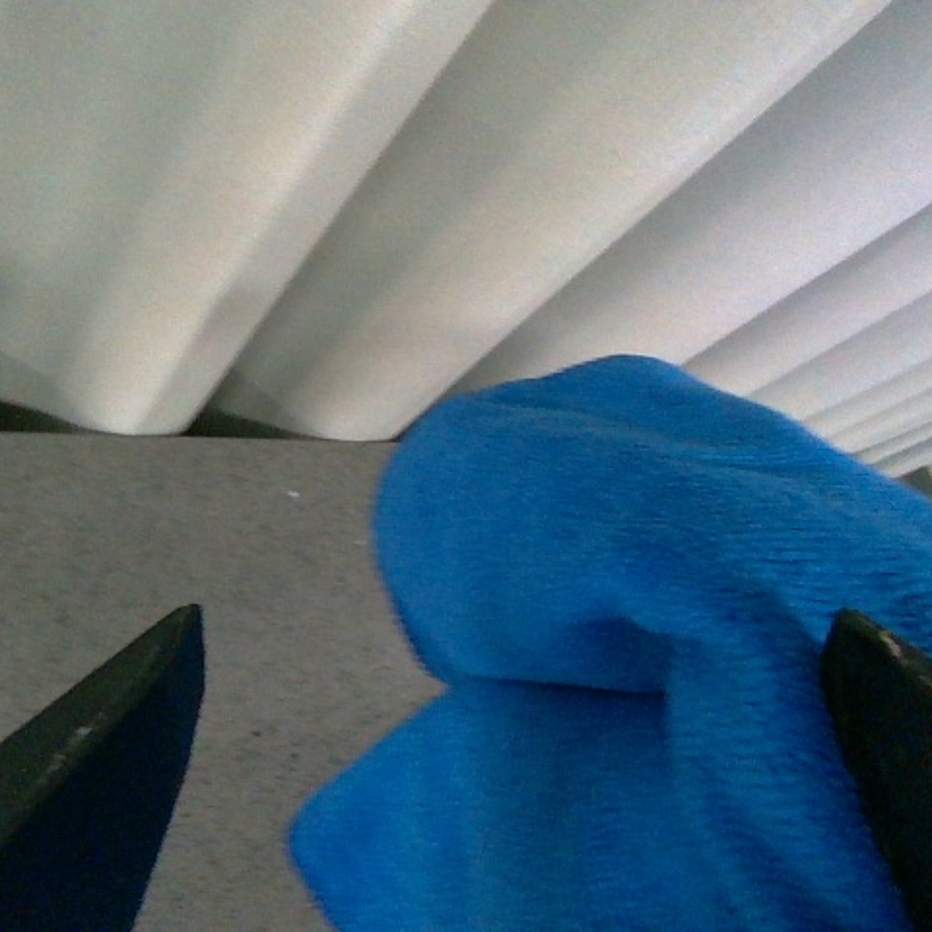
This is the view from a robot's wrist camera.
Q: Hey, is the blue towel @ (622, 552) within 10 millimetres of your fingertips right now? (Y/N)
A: N
